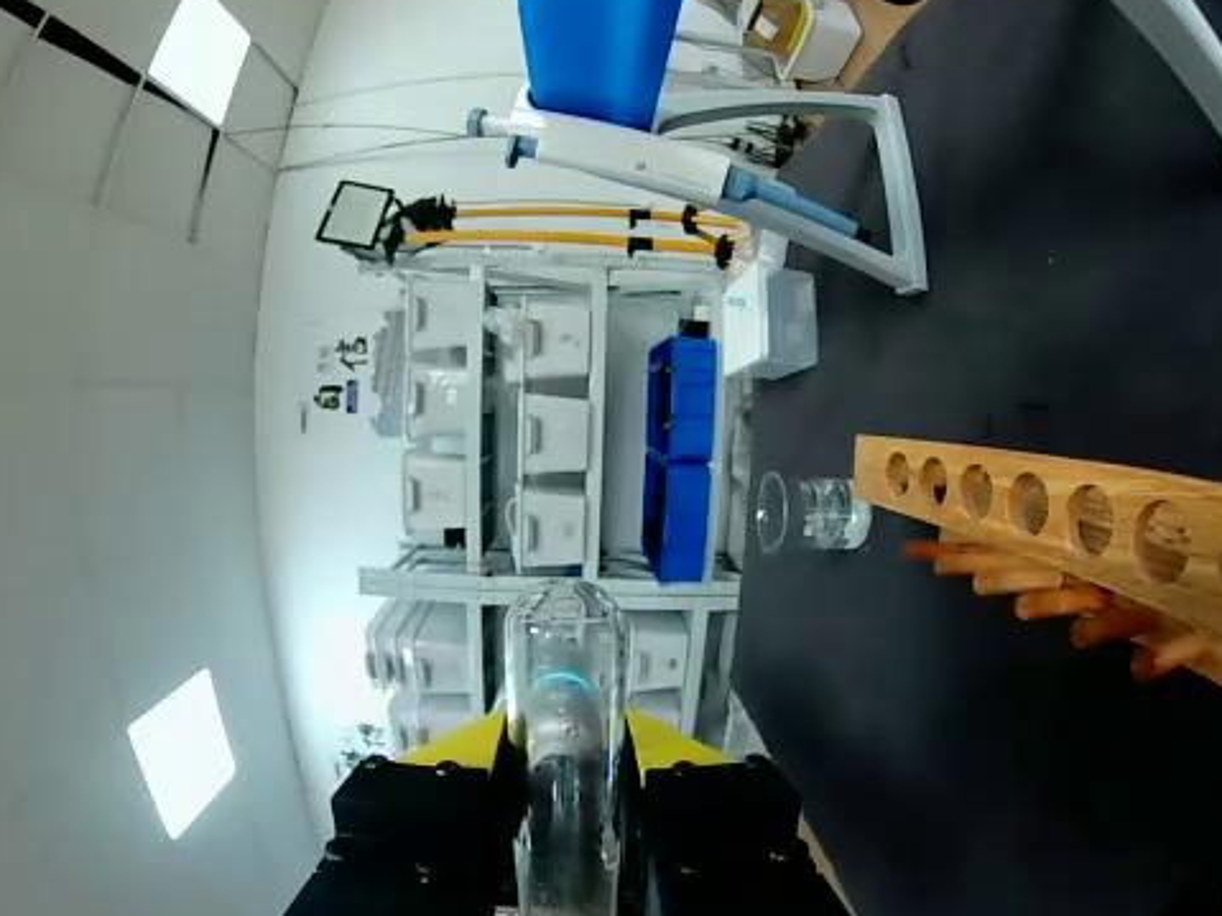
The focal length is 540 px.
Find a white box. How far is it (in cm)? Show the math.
Position in the image: (554, 427)
Edges: (553, 396), (553, 470)
Span in the image = 470 − 396 = 74 px
Physical span ≈ 24.3 cm
Depth = focal length × physical span / span in the image = 540 × 24.3 / 74 = 177.3 cm
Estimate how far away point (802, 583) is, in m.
0.525
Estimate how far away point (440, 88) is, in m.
2.046
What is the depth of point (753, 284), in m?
0.486
